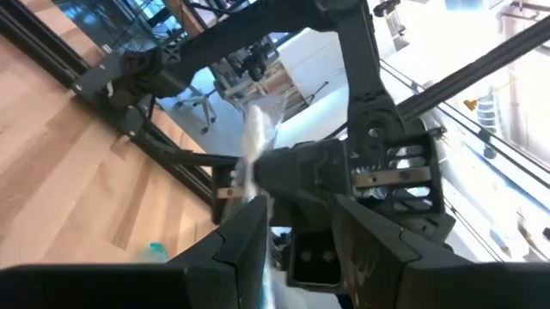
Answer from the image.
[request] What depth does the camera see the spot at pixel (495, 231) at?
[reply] approx. 3.78 m
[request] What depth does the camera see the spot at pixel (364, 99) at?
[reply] approx. 0.30 m
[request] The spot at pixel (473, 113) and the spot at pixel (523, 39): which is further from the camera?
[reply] the spot at pixel (473, 113)
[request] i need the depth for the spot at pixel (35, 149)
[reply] approx. 0.35 m
